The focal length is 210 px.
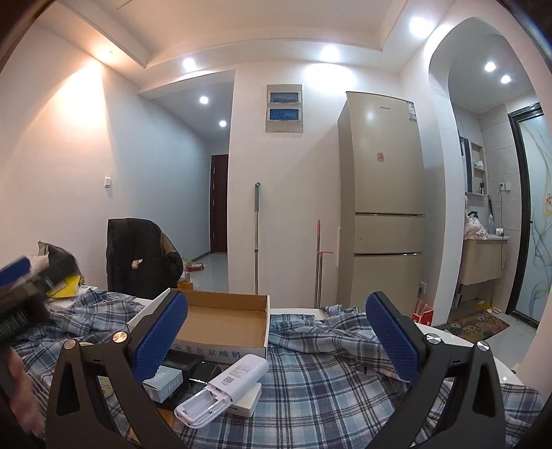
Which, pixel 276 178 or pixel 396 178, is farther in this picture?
pixel 276 178

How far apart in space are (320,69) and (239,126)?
3.211ft

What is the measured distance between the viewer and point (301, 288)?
5.704 feet

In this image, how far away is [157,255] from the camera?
1368mm

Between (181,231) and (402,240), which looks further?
(181,231)

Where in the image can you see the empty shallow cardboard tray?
(224,323)

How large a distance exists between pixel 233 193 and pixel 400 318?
5.753ft

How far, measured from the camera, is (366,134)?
3.733 feet

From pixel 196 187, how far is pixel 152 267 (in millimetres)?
2723

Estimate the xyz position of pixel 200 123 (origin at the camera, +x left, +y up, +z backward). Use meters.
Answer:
(1.282, 1.838, -3.168)

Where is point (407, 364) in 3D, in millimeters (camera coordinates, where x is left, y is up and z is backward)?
(-52, -52, -58)

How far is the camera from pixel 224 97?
7.546 feet

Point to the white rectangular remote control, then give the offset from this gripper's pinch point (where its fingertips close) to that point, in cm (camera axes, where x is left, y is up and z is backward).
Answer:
[222, 390], offset (5.9, -13.9, -5.0)

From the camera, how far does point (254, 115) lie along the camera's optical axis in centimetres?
167.5

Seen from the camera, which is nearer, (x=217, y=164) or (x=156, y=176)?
(x=156, y=176)

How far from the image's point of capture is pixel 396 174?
1.14 m

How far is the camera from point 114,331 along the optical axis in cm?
28.4

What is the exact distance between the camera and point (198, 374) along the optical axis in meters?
0.21

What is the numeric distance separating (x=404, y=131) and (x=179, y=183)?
3137mm
